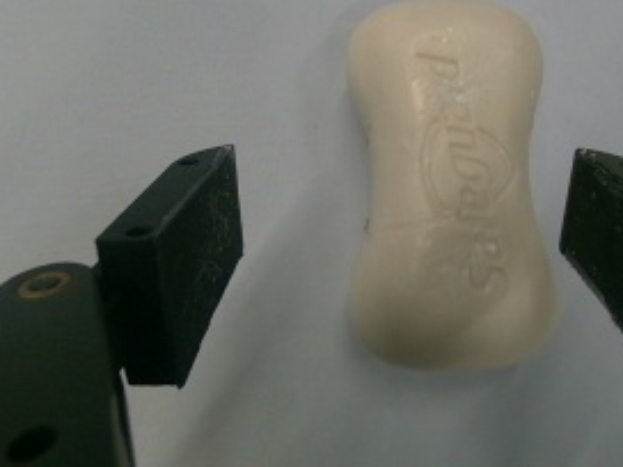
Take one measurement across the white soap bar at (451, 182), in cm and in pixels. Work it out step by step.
Actual size ~ 9.0 cm
Endpoints: (448, 0), (455, 366)
Size in pixels = sqrt((455 - 448)**2 + (366 - 0)**2) = 366 px
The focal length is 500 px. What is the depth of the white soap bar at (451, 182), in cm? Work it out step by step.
Distance = focal length * actual size / size in pixels = 500 * 9.0 / 366 = 12.3 cm
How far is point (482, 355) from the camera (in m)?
0.12
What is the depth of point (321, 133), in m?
0.14
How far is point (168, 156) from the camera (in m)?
0.14
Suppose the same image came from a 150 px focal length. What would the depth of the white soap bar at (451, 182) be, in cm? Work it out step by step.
Distance = focal length * actual size / size in pixels = 150 * 9.0 / 366 = 3.7 cm
